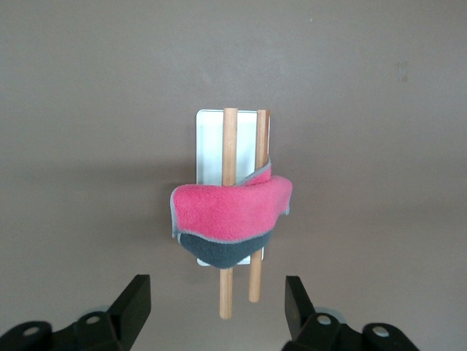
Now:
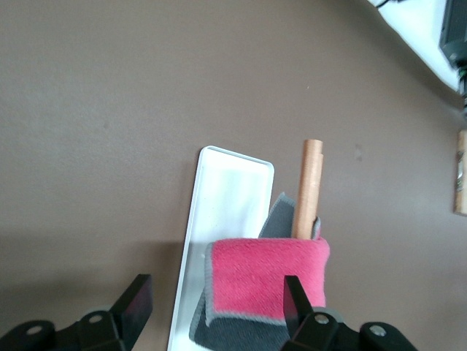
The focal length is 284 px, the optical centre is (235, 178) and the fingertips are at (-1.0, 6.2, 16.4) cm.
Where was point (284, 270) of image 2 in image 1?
[209, 207]
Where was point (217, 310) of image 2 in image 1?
[180, 229]
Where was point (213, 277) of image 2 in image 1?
[175, 209]
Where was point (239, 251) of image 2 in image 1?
[185, 194]
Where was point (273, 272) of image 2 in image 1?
[204, 207]
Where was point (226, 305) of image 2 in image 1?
[183, 226]
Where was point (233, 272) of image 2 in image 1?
[184, 207]
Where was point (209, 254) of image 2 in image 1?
[172, 195]
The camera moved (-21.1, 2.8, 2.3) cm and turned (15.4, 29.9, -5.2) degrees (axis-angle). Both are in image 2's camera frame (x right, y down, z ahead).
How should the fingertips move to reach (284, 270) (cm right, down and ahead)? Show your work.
Match in image 1: (209, 207)
Lens distortion: small
Without the rotation = (209, 207) rotated by (-15.4, -29.9, 5.2) degrees = (17, 295)
Parallax in x = 17 - 284 = -267 px
Pixels from centre = 17 - 235 = -218 px
Depth = (focal length * move right - pixels from centre * move ahead) / parallax = (284 * (-21.1) - (-218) * 2.3) / (-267) = (-5992.4 - (-501.4)) / (-267) = -5491 / (-267) = 20.6 cm
Right of the camera = (x - centre x) * depth / focal length = (284 - 235) * 20.6 / 284 = 3.6 cm
Down from the camera = (y - centre y) * depth / focal length = (270 - 178) * 20.6 / 284 = 6.7 cm
Offset = (right, down, depth) - fingertips = (3.6, 6.7, 20.6) - (-1.0, 6.2, 16.4) = (4.6, 0.5, 4.2) cm
Between the fingers? no
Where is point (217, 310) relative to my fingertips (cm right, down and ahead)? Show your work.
Match in image 1: (180, 229)
Lens distortion: small
Without the rotation = (180, 229) rotated by (-15.4, -29.9, 5.2) degrees = (-42, 332)
Parallax in x = -42 - 217 = -259 px
Pixels from centre = -42 - 235 = -277 px
Depth = (focal length * move right - pixels from centre * move ahead) / parallax = (284 * (-21.1) - (-277) * 2.3) / (-259) = (-5992.4 - (-637.1)) / (-259) = -5355.3 / (-259) = 20.7 cm
Right of the camera = (x - centre x) * depth / focal length = (217 - 235) * 20.7 / 284 = -1.3 cm
Down from the camera = (y - centre y) * depth / focal length = (310 - 178) * 20.7 / 284 = 9.6 cm
Offset = (right, down, depth) - fingertips = (-1.3, 9.6, 20.7) - (-1.0, 6.2, 16.4) = (-0.3, 3.4, 4.3) cm
Between the fingers? no
